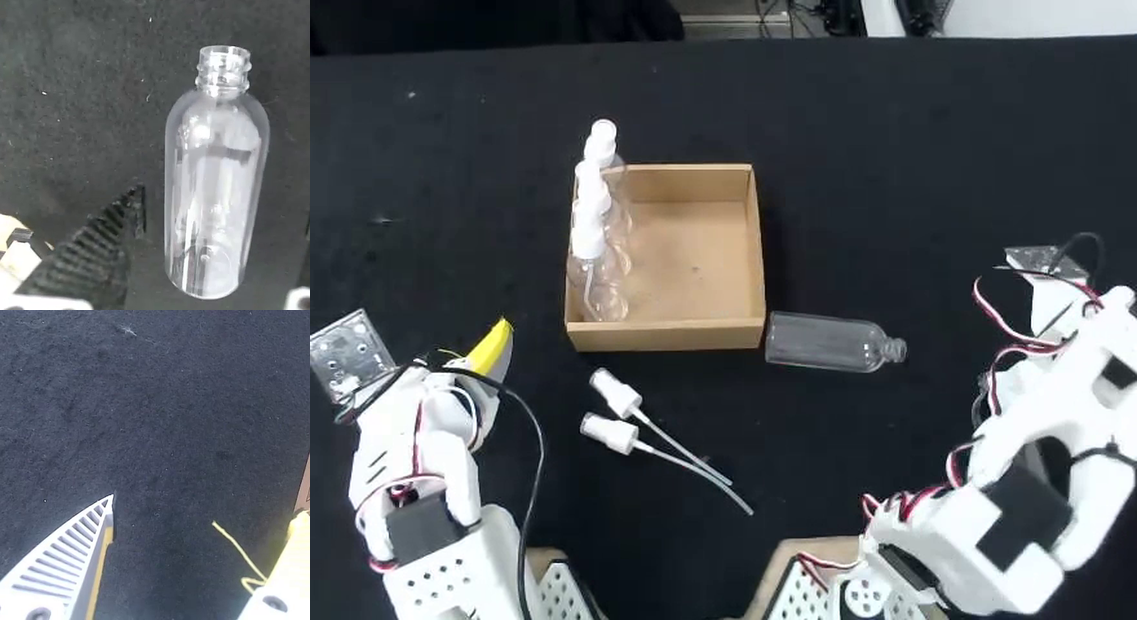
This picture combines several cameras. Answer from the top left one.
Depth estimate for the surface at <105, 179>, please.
7.0 in.
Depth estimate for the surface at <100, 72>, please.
5.9 in.
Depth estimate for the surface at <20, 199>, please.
7.7 in.
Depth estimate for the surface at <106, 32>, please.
5.5 in.
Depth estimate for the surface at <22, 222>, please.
8.1 in.
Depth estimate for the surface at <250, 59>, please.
5.3 in.
